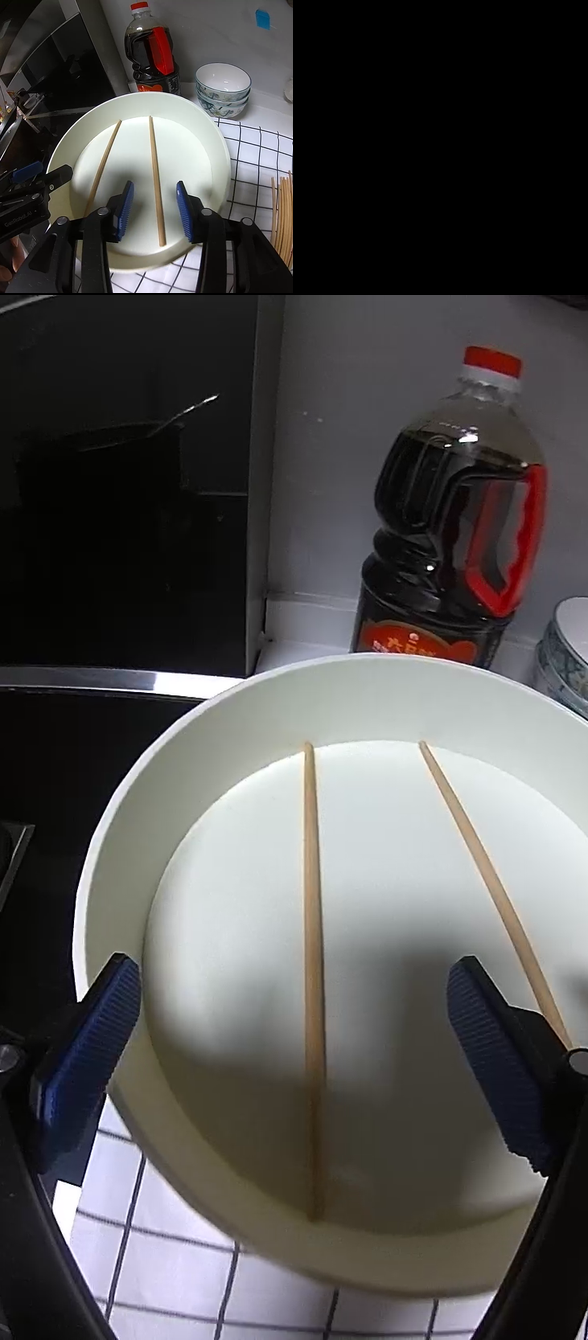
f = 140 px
- pixel (98, 126) camera depth: 28.9 centimeters
- distant one of pixel (112, 230), the plate at (219, 144): The plate at (219, 144)
- the chopsticks at (156, 180) depth: 20.2 centimeters
- pixel (80, 226) vs pixel (196, 128) closest: Pixel (80, 226)
